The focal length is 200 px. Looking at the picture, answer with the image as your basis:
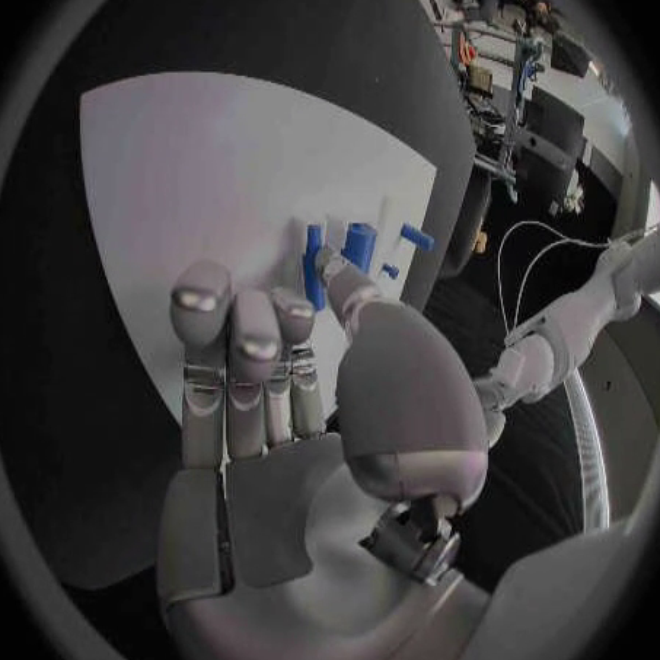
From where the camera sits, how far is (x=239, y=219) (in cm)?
9.5

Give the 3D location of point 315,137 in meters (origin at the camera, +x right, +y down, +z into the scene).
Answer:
(-0.008, -0.097, 0.100)

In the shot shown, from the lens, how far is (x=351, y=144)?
0.399ft

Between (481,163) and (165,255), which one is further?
(481,163)

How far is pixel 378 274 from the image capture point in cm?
23.9

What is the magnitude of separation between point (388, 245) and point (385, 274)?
0.040 m

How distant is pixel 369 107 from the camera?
116 mm

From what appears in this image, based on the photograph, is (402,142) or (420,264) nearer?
(402,142)

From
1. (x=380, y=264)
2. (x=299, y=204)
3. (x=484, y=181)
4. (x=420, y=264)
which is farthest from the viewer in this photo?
(x=484, y=181)

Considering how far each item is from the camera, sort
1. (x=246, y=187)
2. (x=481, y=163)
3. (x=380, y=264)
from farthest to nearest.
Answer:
1. (x=481, y=163)
2. (x=380, y=264)
3. (x=246, y=187)

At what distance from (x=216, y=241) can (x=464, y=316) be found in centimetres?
229.9

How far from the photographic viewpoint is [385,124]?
0.448 feet

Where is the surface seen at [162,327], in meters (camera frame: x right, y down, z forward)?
(-0.094, -0.001, 0.086)

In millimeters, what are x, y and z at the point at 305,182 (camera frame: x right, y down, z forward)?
(-16, -77, 113)

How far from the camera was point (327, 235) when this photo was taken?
13.9cm

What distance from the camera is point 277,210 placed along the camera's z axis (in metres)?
0.109

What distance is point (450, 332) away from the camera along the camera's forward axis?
157.4cm

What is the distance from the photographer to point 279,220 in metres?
0.114

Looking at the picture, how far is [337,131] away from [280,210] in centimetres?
6.1

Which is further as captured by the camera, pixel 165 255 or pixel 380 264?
pixel 380 264

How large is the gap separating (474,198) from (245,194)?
1515mm

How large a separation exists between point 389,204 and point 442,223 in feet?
1.057

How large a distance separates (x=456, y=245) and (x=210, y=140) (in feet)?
5.112
